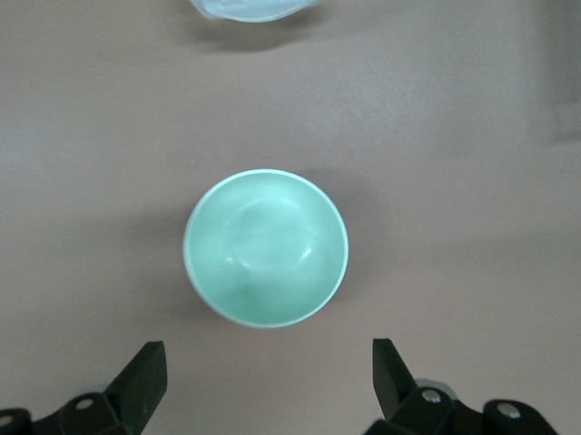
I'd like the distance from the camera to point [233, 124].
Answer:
315 mm.
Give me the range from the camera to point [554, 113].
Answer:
300 mm.
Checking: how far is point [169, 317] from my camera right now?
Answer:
336 mm.
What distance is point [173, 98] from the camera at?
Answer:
306 mm.
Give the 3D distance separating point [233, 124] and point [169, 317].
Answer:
192 mm.
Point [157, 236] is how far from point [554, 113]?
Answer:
367 mm.
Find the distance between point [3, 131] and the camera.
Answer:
312 mm.
